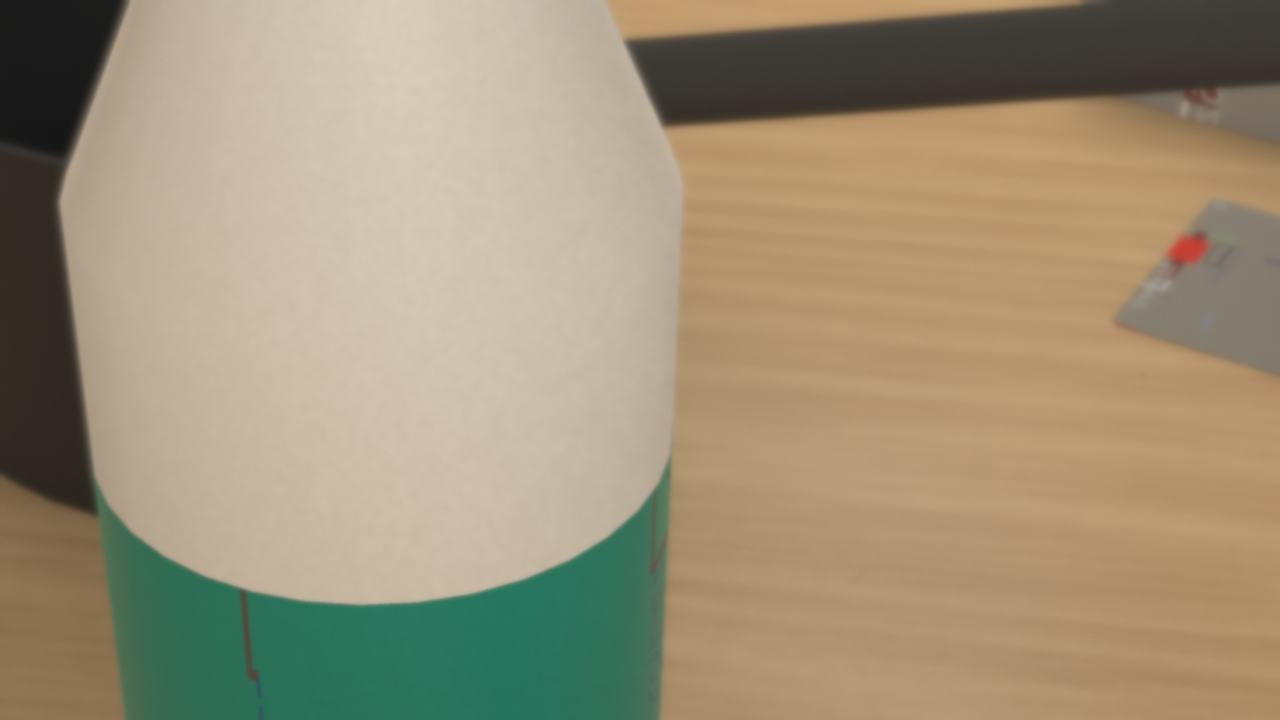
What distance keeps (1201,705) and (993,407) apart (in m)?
0.117

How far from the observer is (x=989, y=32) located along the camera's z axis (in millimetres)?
499

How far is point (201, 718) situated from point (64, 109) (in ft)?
1.192

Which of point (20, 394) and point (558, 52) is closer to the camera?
point (558, 52)

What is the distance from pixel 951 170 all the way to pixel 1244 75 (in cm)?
19.4

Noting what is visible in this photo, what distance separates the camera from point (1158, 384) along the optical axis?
58.2 cm

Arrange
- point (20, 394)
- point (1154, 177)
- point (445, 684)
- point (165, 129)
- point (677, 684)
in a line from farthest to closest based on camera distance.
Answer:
point (1154, 177), point (20, 394), point (677, 684), point (445, 684), point (165, 129)

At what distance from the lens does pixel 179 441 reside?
0.255m

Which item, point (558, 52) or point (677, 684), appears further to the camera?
point (677, 684)

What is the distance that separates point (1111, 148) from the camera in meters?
0.696

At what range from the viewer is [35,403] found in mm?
509

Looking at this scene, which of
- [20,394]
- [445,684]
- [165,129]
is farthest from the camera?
[20,394]

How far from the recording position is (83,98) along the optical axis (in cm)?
61.1

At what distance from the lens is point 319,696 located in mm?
269

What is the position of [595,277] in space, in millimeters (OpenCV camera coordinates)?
(-5, -9, 252)

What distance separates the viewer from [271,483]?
0.253 m

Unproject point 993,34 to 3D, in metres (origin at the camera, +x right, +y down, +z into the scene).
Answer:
(0.079, -0.073, 0.498)

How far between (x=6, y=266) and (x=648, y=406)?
0.260 m

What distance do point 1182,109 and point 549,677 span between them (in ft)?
1.607

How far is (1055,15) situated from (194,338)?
299 mm

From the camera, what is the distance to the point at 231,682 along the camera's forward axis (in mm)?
272

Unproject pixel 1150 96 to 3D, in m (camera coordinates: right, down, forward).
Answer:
(0.165, -0.085, 0.718)

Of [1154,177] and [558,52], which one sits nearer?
[558,52]
